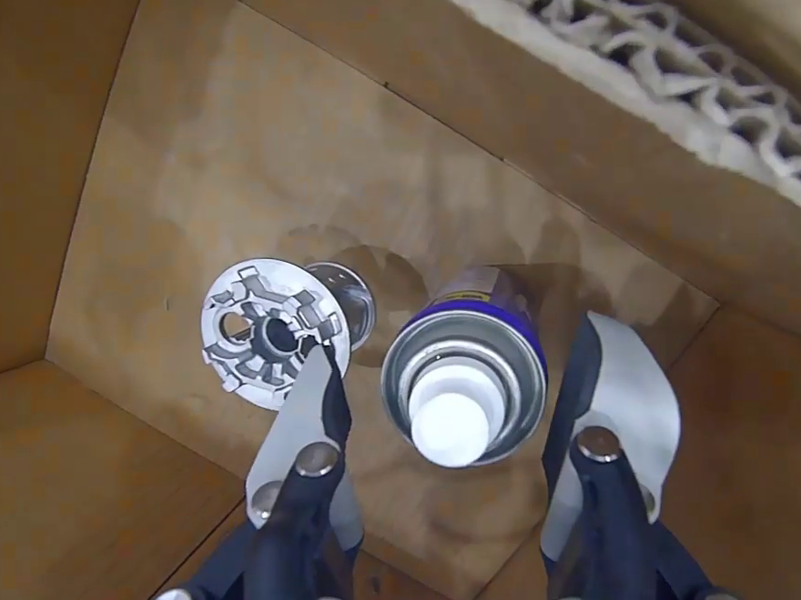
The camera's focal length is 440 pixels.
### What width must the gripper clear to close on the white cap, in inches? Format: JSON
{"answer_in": 0.8}

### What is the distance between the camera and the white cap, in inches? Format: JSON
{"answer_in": 3.5}

